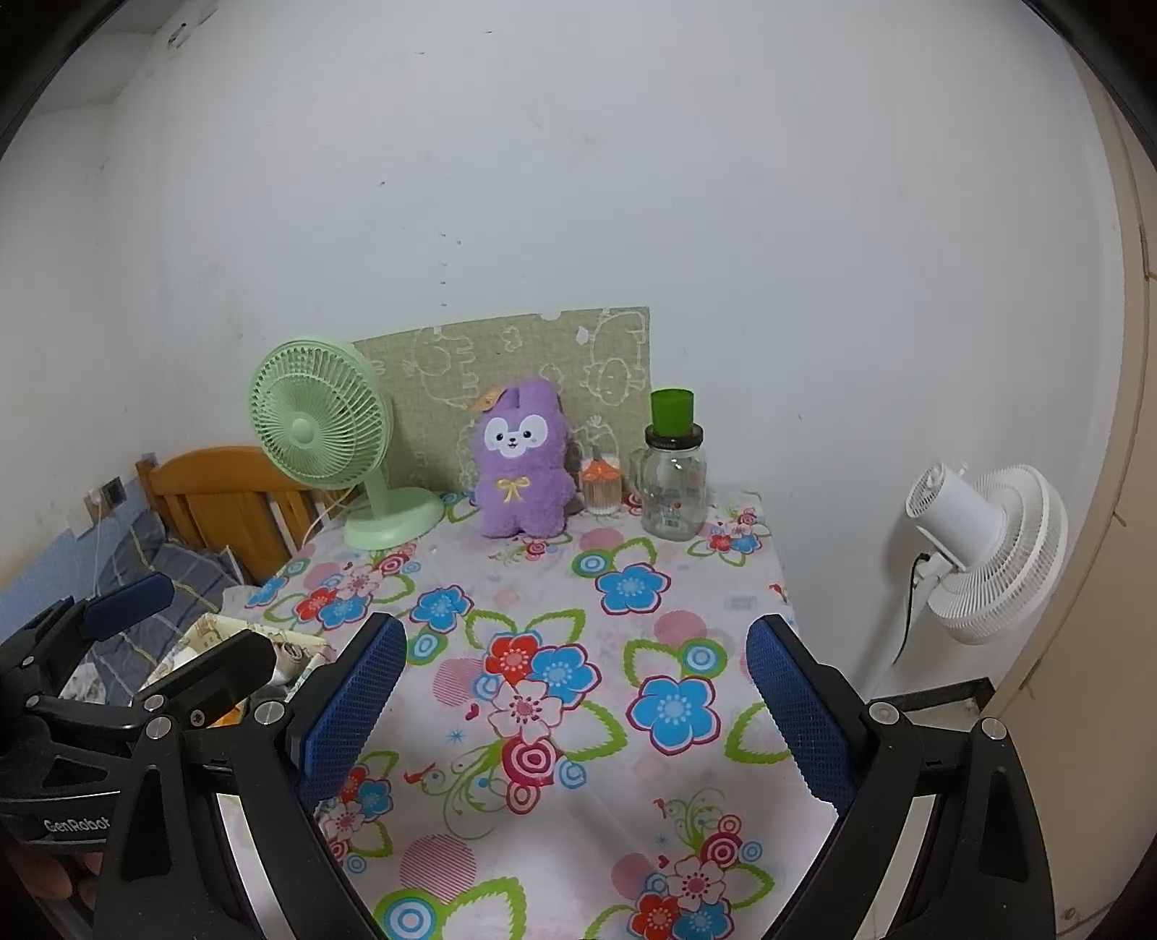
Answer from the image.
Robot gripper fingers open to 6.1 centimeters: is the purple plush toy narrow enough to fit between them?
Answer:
Nope
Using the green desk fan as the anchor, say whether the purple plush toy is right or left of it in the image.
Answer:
Right
